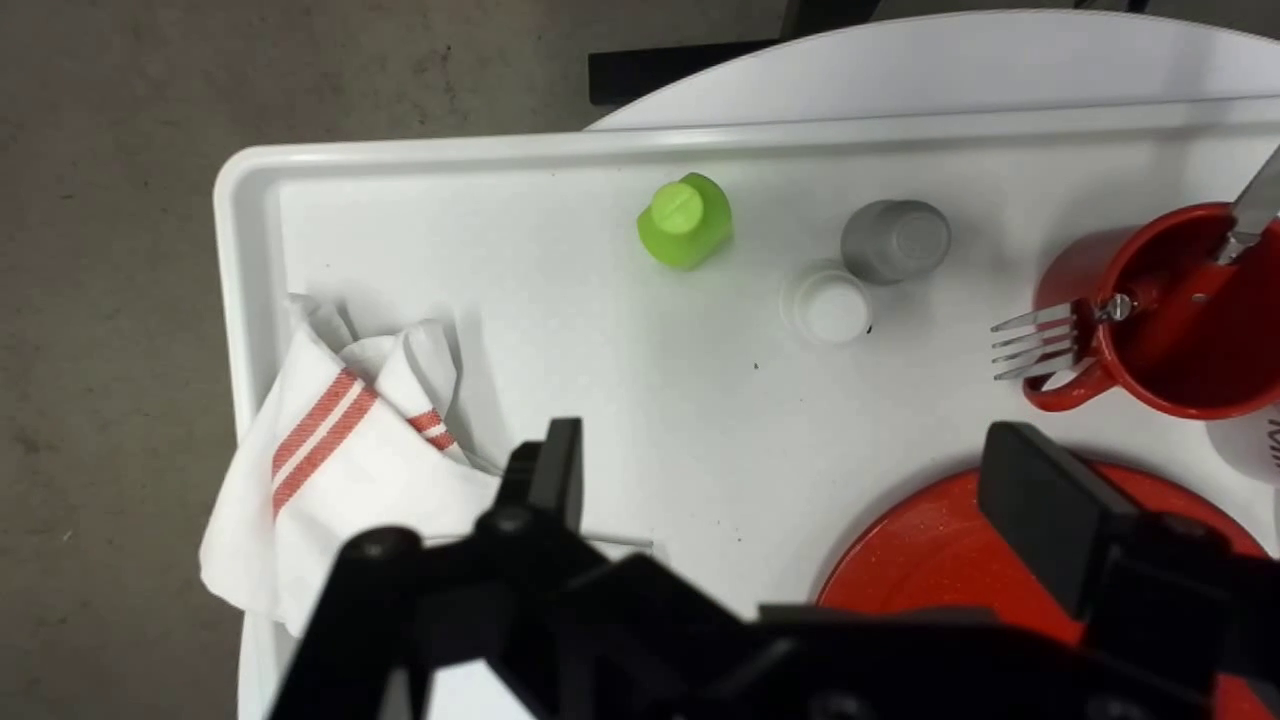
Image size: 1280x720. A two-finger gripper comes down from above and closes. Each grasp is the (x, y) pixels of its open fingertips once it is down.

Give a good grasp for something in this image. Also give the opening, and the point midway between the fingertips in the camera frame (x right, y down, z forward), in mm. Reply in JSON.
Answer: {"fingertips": [[656, 171], [708, 268]], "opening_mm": 47, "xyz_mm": [18, -60, 315]}

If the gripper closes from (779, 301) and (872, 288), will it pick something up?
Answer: Yes

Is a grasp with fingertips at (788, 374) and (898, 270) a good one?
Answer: No

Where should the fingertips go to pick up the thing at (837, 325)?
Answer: [[821, 242], [832, 367]]

